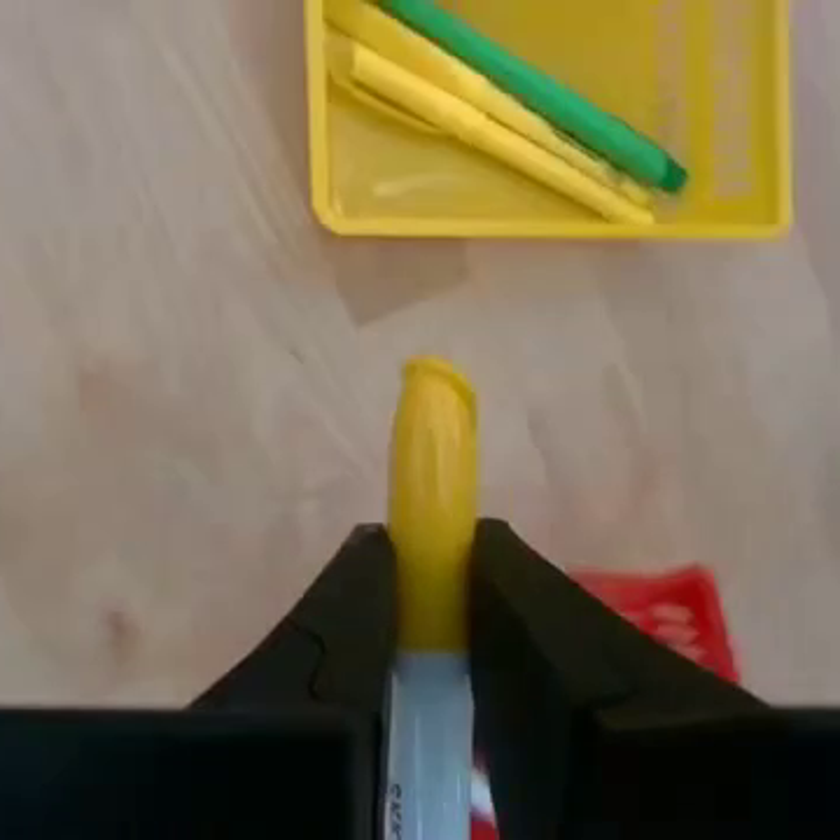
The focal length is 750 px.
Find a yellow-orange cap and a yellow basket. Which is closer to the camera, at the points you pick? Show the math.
Yellow-orange cap: pixel (430, 505), depth: about 9.6 cm
Yellow basket: pixel (680, 61), depth: about 27.5 cm
Depths: 9.6 < 27.5
Closer: yellow-orange cap
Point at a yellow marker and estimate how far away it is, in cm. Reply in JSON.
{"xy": [523, 124], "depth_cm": 26.5}
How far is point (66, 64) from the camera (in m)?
0.24
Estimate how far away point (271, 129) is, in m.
0.26
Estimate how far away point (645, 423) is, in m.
0.30
